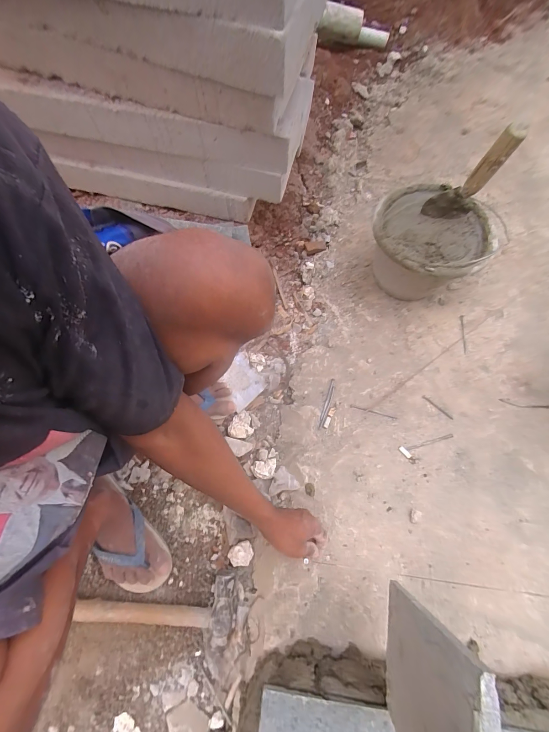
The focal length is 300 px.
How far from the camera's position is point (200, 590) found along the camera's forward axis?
571 mm

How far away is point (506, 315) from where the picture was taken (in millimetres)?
743

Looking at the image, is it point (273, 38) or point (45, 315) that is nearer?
point (45, 315)

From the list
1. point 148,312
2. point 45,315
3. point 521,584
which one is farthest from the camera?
point 521,584

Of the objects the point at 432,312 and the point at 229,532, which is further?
the point at 432,312

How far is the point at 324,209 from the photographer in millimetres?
865

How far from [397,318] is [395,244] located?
18.3cm

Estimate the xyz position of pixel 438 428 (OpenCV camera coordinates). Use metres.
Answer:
(0.347, 0.132, 0.645)

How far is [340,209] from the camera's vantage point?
869 millimetres

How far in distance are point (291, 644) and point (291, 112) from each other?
0.929 meters

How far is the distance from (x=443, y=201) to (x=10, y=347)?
2.520 feet

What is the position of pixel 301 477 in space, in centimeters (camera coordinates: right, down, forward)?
(5.4, 22.3, 60.8)

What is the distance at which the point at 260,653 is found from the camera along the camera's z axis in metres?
0.520

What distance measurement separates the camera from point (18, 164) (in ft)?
0.451

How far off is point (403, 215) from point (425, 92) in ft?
2.361

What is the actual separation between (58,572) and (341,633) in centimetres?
45.3

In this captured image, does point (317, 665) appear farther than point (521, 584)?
No

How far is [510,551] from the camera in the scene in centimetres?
55.7

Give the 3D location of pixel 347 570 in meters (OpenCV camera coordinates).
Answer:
(0.132, 0.369, 0.550)

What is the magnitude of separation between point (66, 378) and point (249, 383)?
0.497 meters

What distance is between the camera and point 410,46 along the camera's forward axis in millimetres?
1079

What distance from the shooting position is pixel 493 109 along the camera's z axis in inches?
39.79

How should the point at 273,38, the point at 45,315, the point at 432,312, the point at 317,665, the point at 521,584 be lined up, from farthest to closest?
the point at 432,312 → the point at 521,584 → the point at 317,665 → the point at 273,38 → the point at 45,315
